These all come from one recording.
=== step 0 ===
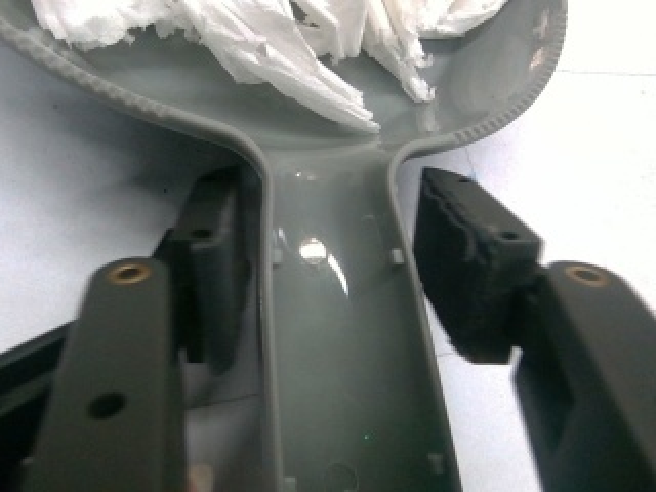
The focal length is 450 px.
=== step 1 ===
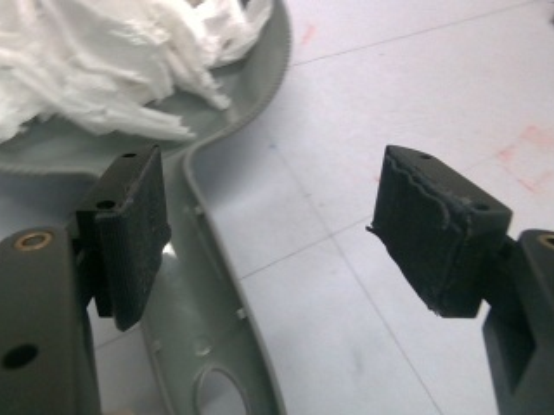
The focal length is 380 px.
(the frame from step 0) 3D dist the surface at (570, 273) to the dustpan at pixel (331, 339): 1.6 inches
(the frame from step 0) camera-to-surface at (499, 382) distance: 4.5 inches
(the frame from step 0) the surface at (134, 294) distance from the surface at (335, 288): 1.4 inches
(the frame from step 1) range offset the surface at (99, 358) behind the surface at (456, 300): 1.3 inches
